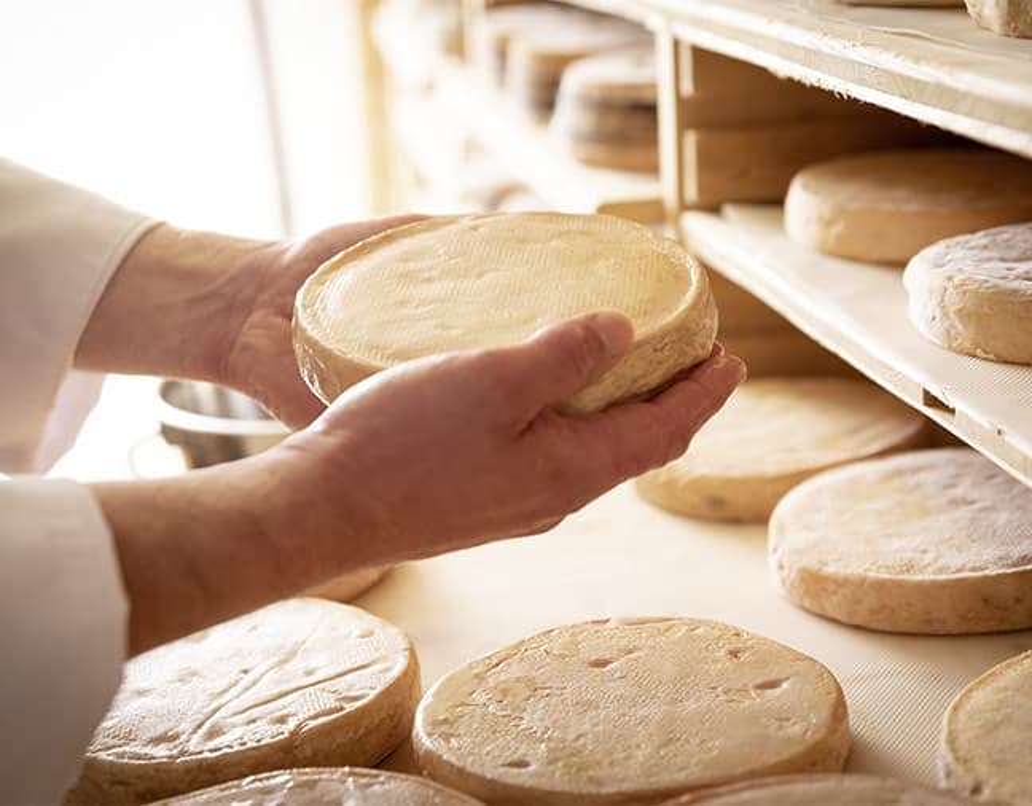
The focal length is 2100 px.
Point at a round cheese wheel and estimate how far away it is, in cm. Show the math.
Location: (629, 714)
Edge pixels: (413, 730), (843, 701)
Size in pixels = √((843 - 413)² + (730 - 701)²) = 431 px
True size ≈ 18.5 cm
Depth = focal length · true size / size in pixels = 2100 · 18.5 / 431 = 90.1 cm
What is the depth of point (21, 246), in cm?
105.6
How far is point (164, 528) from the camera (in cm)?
79.6
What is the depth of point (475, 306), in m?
0.92
